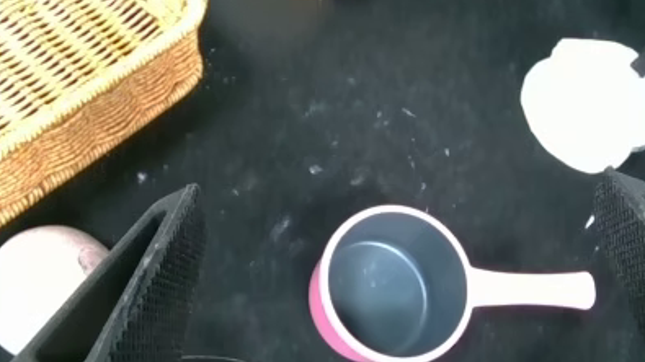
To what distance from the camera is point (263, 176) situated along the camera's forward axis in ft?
1.134

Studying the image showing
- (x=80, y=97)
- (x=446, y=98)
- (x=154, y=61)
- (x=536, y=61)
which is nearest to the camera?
(x=80, y=97)

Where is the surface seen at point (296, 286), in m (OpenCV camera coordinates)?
(-0.016, 0.065, 0.323)

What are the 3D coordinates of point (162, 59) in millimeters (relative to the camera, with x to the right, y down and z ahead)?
(-88, -67, 303)

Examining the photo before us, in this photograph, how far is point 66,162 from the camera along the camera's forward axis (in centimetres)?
30.7

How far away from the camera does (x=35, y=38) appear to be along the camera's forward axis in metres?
0.343

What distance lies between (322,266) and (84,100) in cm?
14.5

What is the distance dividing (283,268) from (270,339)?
4.4cm

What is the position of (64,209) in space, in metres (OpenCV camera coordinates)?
(-0.149, 0.017, 0.314)

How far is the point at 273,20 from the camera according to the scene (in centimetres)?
39.2

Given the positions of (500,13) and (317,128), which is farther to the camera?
(500,13)

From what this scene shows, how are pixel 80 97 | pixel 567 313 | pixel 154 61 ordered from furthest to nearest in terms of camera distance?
1. pixel 567 313
2. pixel 154 61
3. pixel 80 97

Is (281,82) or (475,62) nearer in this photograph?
(281,82)

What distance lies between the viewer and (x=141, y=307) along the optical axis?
0.283ft

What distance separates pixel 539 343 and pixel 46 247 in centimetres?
29.9

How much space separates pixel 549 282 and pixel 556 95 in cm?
17.8

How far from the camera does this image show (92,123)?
11.70 inches

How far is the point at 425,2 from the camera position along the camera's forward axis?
0.429 meters

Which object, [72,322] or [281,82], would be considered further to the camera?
[281,82]

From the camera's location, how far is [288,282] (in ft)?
1.058

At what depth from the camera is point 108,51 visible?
0.350 m

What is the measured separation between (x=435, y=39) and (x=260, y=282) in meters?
0.235

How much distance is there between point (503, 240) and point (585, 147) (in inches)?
4.25
